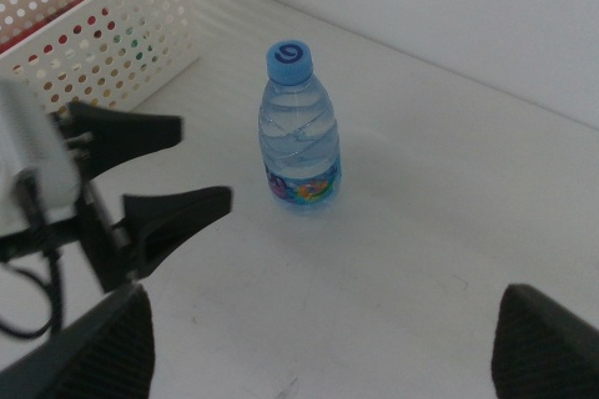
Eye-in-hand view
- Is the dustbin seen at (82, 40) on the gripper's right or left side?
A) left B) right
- A
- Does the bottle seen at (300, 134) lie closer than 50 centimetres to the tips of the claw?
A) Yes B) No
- A
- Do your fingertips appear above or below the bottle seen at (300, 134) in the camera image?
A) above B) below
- B
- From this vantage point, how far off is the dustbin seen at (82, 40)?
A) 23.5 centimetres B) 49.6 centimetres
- B
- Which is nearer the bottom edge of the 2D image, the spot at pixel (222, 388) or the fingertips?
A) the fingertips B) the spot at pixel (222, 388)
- B
